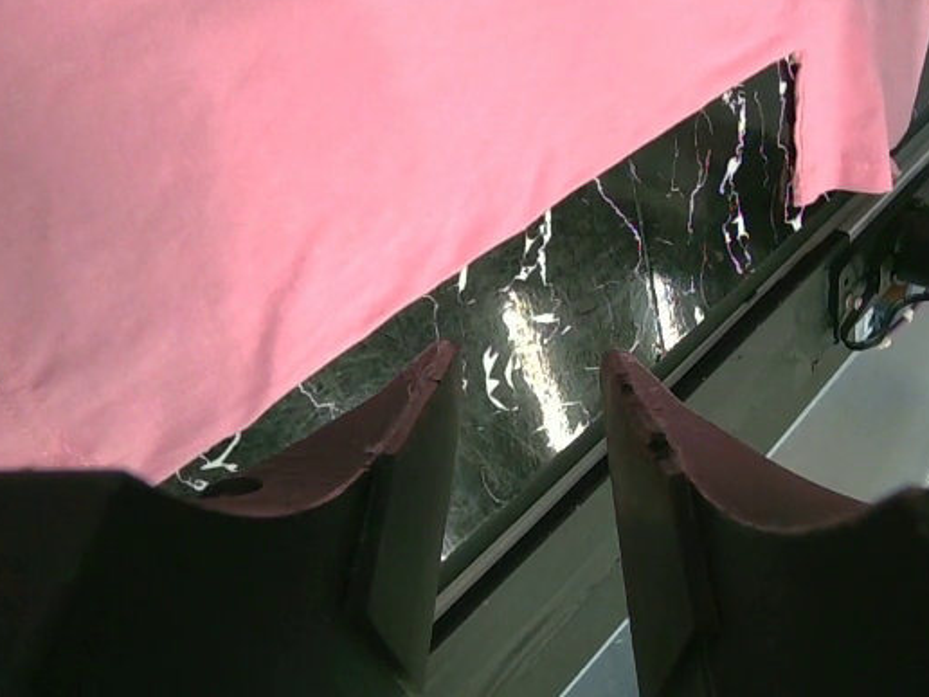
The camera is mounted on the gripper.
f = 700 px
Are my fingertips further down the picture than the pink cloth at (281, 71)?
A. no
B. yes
B.
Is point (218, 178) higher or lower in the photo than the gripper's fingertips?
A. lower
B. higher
B.
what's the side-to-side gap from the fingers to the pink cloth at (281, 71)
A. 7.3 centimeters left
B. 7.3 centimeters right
A.
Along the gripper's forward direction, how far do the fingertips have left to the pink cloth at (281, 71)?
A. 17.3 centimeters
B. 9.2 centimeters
B.
